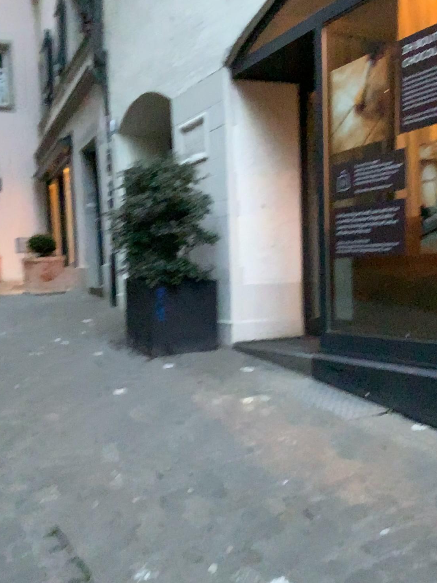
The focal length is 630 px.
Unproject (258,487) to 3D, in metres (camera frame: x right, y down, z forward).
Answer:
(0.17, 0.84, 2.65)

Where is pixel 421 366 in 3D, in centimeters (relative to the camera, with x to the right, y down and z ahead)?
(115, 43, 353)

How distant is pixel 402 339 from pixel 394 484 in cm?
118

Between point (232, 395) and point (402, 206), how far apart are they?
1.53 m

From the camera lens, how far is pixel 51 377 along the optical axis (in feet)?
13.9

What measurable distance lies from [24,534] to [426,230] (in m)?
2.57

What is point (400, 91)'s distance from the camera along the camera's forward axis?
3.45 m

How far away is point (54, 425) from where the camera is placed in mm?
3425

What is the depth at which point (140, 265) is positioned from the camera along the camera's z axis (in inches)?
198

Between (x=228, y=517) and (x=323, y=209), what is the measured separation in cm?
247

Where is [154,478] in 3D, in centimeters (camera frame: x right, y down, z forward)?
(-28, 83, 277)

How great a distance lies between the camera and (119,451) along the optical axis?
10.1ft

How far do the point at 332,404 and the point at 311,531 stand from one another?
1.43 meters

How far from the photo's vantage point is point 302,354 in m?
4.66

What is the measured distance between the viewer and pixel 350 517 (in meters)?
2.39

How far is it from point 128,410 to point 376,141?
7.21 ft

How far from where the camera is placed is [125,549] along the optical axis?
222 centimetres

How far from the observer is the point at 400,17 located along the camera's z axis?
3542 millimetres
